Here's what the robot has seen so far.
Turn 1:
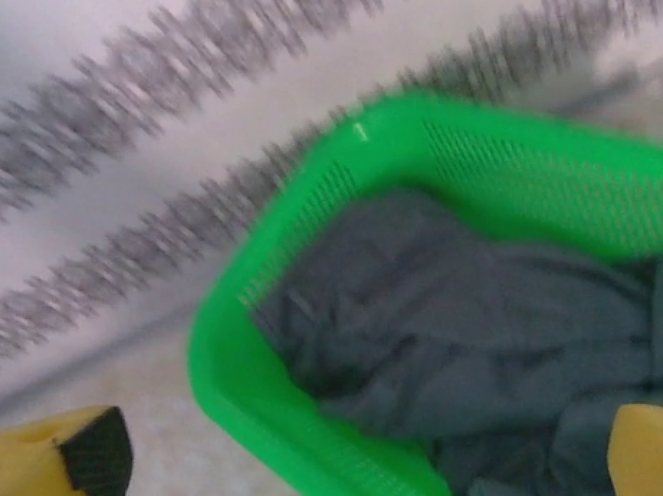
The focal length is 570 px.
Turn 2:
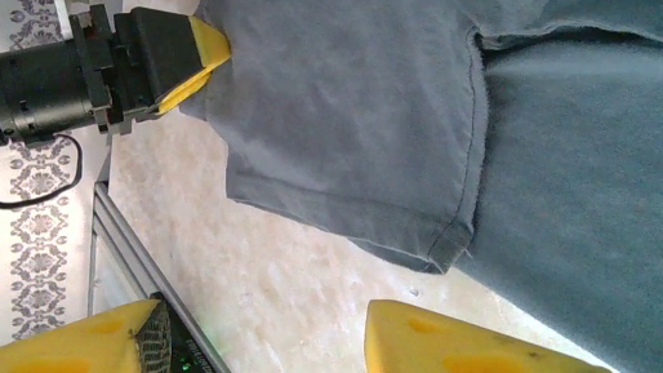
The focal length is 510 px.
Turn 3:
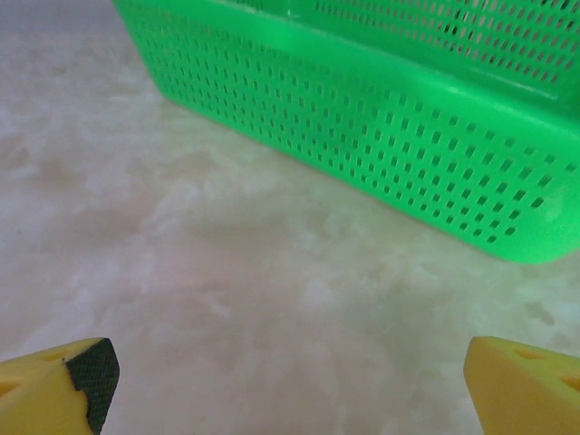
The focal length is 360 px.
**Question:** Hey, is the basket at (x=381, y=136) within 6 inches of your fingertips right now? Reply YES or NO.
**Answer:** YES.

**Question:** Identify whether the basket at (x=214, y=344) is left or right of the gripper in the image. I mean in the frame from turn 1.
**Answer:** Left.

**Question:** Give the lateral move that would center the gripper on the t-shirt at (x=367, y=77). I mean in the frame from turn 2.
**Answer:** Right 2.1 inches.

